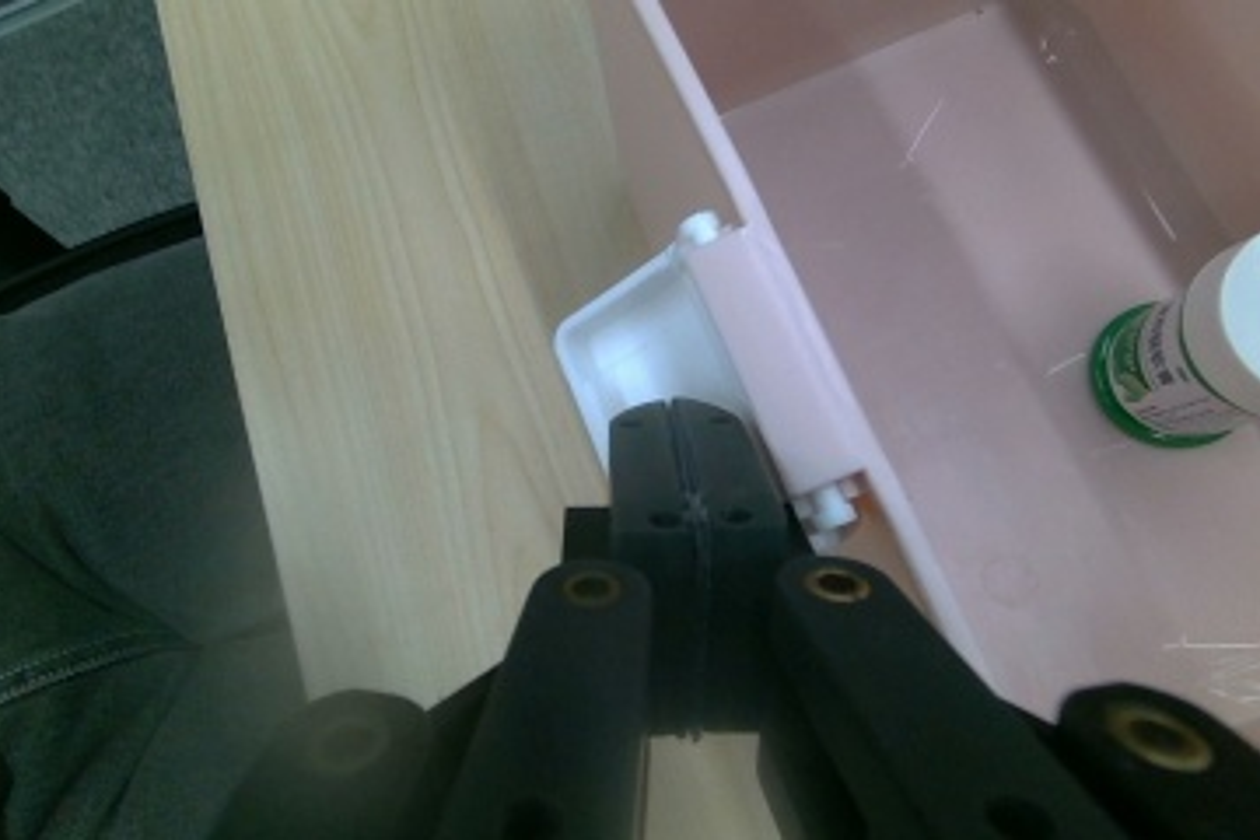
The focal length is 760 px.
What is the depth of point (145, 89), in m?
1.045
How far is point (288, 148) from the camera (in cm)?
25.2
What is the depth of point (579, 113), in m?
0.242
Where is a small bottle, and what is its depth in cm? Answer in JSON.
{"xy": [1219, 358], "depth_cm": 15.2}
